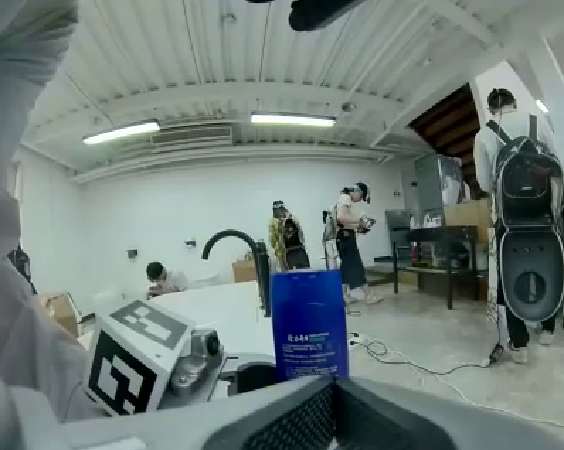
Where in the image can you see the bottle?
[309, 327]

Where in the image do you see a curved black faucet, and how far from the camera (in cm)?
(264, 278), 64.4 cm

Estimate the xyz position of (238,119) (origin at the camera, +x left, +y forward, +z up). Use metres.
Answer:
(0.672, 3.230, 1.564)

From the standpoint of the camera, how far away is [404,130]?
3.22m

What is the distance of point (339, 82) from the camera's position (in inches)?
103.81

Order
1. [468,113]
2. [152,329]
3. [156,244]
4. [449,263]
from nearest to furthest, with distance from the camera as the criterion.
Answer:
1. [152,329]
2. [449,263]
3. [468,113]
4. [156,244]

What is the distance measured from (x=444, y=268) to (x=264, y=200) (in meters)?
3.18

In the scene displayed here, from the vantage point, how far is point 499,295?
41.72 inches

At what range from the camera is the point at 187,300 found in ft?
3.49

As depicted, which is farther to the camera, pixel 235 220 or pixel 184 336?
pixel 235 220

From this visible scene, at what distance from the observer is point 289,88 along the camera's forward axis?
105.64 inches

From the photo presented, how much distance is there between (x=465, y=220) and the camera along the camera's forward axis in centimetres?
188.2

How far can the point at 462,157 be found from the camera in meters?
2.92

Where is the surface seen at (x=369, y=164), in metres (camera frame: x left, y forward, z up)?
(-1.803, 4.404, 1.360)

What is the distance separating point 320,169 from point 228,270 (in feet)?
8.58

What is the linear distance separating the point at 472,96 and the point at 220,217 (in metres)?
4.35

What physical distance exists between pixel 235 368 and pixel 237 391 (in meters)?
0.03

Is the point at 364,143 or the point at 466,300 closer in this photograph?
the point at 466,300

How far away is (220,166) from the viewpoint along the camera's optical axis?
4141 mm
